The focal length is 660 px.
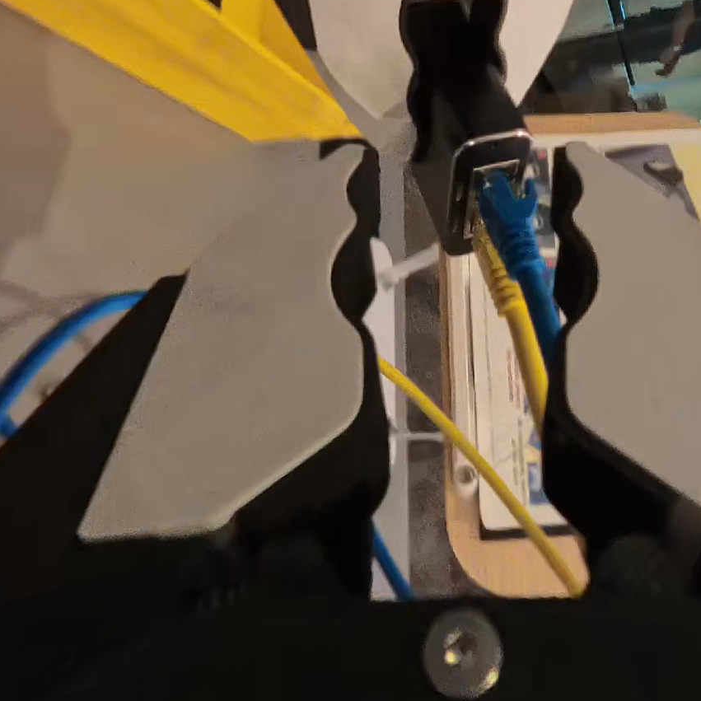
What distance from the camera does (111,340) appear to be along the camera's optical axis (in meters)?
0.092

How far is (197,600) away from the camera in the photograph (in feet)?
0.233

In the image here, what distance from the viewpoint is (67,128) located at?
36.7cm

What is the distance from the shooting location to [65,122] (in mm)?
365

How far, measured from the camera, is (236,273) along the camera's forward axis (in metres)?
0.099

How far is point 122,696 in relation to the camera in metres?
0.059

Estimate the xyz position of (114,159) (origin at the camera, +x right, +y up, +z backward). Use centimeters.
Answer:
(-13.1, 11.5, -39.2)

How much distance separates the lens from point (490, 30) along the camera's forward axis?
15.9 cm

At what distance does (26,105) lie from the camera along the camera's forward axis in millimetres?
347

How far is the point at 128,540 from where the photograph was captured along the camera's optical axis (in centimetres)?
7.3

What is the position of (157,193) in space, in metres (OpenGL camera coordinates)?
(-0.114, 0.103, -0.422)
